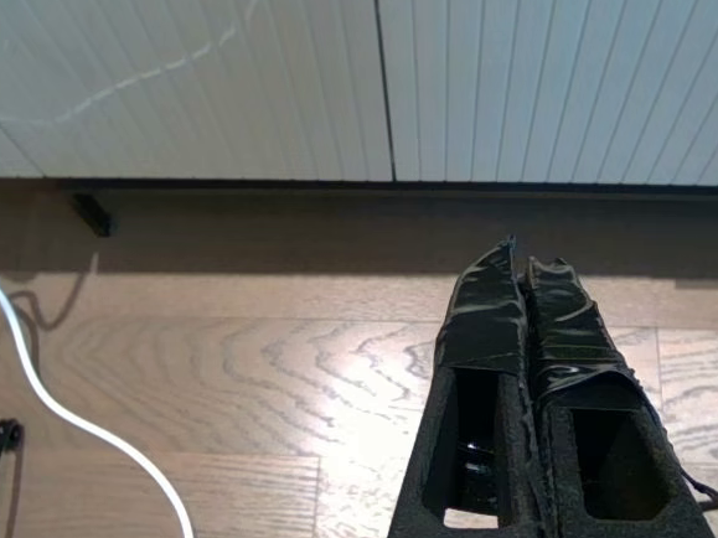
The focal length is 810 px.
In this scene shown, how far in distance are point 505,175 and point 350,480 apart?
32.6 cm

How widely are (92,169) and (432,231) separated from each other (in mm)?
342

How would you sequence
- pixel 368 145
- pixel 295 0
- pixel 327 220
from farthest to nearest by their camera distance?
pixel 327 220 > pixel 368 145 > pixel 295 0

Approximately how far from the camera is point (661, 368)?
78.6 cm

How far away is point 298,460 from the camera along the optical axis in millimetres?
790

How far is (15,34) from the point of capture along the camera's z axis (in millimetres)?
585

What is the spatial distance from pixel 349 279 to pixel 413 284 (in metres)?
0.07

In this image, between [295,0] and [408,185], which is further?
[408,185]

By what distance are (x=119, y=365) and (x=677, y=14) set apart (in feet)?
2.04

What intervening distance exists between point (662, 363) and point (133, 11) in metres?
0.58

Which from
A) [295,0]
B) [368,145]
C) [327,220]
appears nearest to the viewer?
[295,0]

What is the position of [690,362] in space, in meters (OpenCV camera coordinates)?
(0.337, 0.095, 0.786)

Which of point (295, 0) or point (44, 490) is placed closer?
point (295, 0)

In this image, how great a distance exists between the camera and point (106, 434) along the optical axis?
0.82 metres

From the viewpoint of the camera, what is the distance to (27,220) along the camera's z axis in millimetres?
929

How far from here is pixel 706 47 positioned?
544mm

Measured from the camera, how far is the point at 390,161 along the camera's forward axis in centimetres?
71.9

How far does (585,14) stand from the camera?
0.53 meters

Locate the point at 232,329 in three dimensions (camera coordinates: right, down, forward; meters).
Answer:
(-0.129, 0.064, 0.853)

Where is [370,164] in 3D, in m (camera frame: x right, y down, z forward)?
(0.012, -0.092, 0.726)

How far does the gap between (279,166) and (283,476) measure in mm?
297

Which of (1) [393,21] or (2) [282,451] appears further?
(2) [282,451]

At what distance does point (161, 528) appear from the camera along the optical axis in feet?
2.55
